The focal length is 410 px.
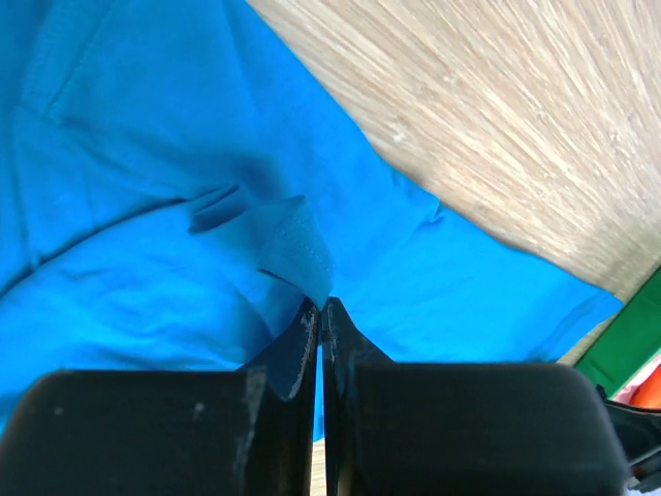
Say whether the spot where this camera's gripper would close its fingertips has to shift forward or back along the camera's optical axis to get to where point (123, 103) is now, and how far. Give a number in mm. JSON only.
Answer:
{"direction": "back", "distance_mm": 24}

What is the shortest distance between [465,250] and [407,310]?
0.183 feet

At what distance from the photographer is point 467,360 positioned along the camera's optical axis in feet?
1.236

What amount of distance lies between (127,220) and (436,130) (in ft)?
0.468

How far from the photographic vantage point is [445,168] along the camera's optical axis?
0.215m

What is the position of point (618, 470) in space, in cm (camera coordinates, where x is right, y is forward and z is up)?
(2.1, 2.9, -1.6)

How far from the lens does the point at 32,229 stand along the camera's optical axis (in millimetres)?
135

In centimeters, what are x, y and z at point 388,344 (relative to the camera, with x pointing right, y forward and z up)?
(4.1, 29.1, -6.8)

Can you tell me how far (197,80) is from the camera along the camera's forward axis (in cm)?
13.1

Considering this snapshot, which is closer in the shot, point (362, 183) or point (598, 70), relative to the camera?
point (362, 183)

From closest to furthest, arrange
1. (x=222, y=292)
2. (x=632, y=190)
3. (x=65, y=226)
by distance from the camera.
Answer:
(x=65, y=226), (x=222, y=292), (x=632, y=190)

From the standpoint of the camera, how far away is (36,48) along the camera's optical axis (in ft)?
0.357

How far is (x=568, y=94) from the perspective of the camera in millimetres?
226

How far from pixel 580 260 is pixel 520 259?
0.365 ft

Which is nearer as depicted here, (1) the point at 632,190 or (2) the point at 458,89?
(2) the point at 458,89

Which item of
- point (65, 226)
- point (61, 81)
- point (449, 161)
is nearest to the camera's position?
point (61, 81)

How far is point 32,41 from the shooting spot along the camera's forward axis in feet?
0.354

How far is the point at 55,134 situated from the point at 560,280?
0.389 m

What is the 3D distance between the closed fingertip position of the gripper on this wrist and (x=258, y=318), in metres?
0.063

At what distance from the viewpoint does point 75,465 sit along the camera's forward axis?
1.12 inches

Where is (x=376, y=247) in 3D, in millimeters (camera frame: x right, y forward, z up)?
(25, 222, 2)

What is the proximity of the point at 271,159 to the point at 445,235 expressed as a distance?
12.8 centimetres

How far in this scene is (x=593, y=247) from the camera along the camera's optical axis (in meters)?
0.370

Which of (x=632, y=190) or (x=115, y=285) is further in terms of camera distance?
(x=632, y=190)

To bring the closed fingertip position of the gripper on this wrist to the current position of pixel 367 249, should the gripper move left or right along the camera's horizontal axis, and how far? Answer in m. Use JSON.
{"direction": "right", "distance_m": 0.023}

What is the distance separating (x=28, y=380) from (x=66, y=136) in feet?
0.346

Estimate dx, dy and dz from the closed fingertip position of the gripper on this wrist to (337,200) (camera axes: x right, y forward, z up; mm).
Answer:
(6, 42, 41)
